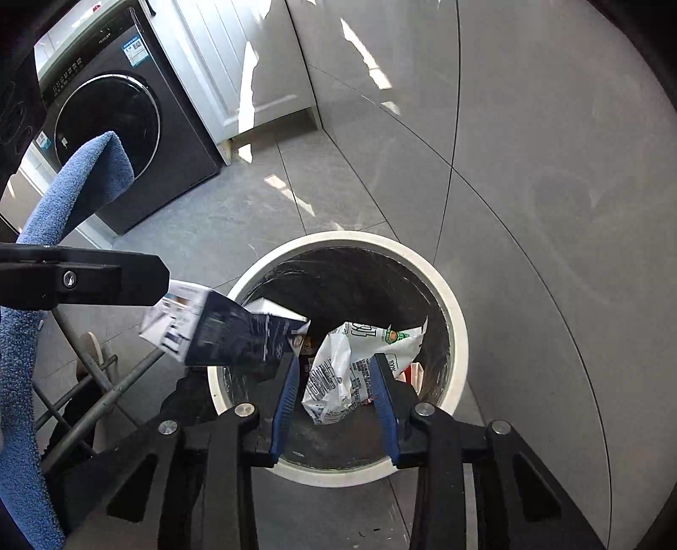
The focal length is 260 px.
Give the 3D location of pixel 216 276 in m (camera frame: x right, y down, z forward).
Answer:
(-0.314, -0.050, 0.650)

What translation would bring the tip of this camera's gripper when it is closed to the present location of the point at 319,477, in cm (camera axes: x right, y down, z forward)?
(-1.3, 11.4, 4.7)

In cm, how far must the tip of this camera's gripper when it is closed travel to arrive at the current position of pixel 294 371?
3.2

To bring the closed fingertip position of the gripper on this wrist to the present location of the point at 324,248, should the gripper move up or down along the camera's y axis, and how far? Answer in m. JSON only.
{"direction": "up", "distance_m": 0.088}

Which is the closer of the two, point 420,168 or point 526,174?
point 526,174

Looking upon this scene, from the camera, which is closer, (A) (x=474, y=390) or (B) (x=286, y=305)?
(B) (x=286, y=305)

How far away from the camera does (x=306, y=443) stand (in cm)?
24.0

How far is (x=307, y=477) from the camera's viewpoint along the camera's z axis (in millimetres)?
178

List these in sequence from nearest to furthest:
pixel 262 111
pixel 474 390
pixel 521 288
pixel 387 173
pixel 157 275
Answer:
pixel 157 275 < pixel 521 288 < pixel 474 390 < pixel 387 173 < pixel 262 111

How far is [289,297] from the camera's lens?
1.064 ft

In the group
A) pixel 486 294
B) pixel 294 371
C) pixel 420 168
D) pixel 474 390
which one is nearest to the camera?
pixel 294 371

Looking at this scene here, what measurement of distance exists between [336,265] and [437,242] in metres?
0.184

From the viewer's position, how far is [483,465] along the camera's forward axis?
0.057m

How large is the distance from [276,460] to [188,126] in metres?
0.997

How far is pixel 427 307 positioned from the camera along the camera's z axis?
26.0 cm

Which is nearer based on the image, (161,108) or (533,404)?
(533,404)

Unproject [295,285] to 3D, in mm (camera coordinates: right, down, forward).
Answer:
(-47, -12, 318)

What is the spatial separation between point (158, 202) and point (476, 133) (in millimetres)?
1108

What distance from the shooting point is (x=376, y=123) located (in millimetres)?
392

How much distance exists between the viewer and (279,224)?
0.688 m

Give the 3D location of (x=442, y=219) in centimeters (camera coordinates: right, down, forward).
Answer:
(15.3, -10.6, 33.3)

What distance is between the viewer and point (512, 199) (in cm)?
17.5

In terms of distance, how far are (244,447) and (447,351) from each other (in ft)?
0.666

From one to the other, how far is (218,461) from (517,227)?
0.255m

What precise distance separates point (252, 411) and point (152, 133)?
3.232 feet

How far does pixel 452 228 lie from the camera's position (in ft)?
1.026

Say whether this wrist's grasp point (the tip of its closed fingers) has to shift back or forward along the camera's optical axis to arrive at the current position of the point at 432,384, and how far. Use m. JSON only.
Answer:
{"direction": "forward", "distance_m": 0.121}
